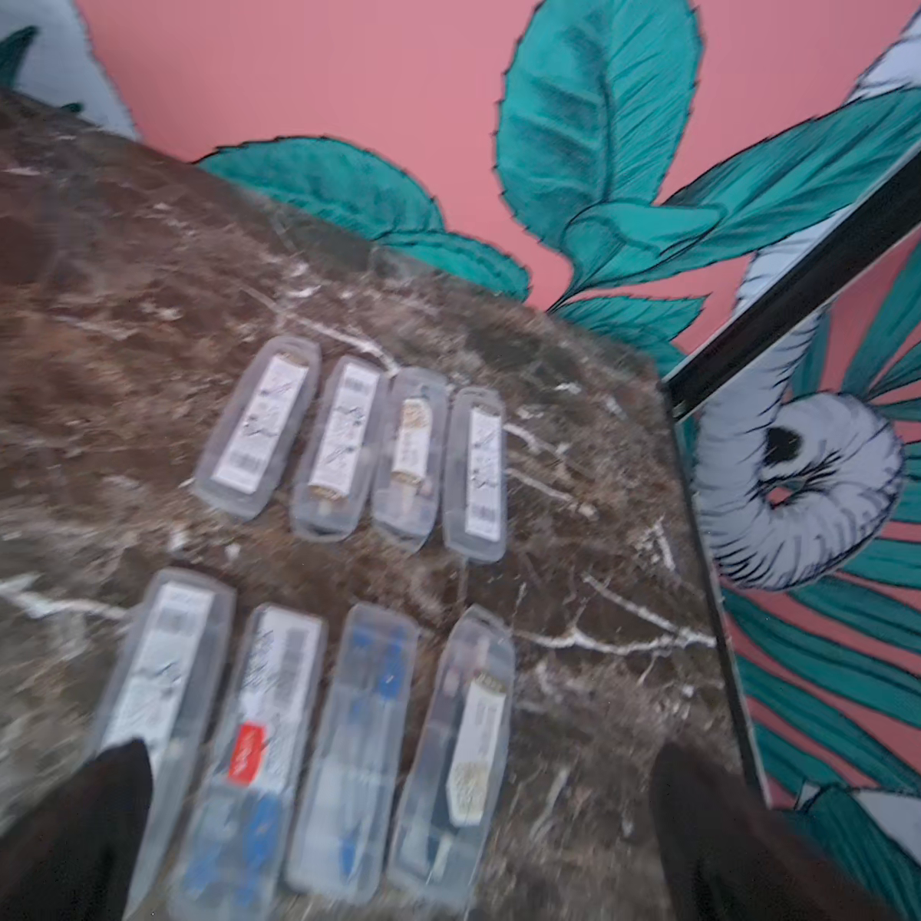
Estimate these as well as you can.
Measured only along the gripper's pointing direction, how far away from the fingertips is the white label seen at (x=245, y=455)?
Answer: Looks like 224 mm.
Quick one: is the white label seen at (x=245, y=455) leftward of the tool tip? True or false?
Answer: true
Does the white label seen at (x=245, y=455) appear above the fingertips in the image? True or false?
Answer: True.
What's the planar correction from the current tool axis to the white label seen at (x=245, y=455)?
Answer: It's 94 mm left and 45 mm down.
